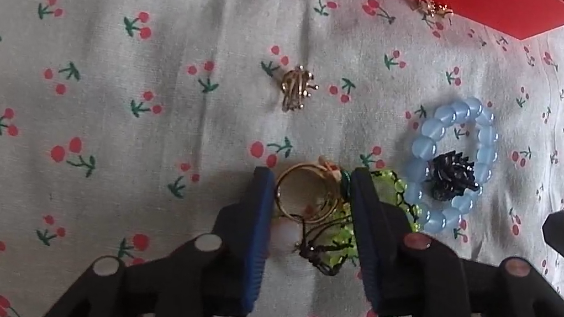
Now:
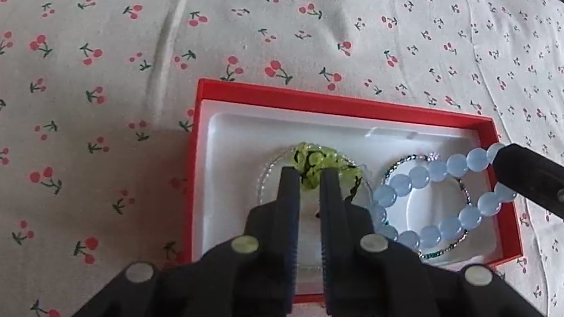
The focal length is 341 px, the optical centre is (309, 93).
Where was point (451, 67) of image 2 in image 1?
out of view
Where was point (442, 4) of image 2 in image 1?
out of view
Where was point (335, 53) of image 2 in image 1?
out of view
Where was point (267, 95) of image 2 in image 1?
out of view
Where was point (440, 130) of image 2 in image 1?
out of view
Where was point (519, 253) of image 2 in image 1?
out of view
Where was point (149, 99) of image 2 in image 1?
out of view
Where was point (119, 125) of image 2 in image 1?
out of view
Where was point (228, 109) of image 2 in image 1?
out of view
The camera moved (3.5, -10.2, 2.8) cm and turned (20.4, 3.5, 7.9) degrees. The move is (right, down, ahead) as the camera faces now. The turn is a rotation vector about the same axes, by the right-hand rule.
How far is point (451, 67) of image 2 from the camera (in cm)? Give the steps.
Match in image 1: out of view, so can't triangulate
Depth ~ 30.8 cm
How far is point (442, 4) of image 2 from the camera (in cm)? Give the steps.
Match in image 1: out of view, so can't triangulate
Depth ~ 33.7 cm
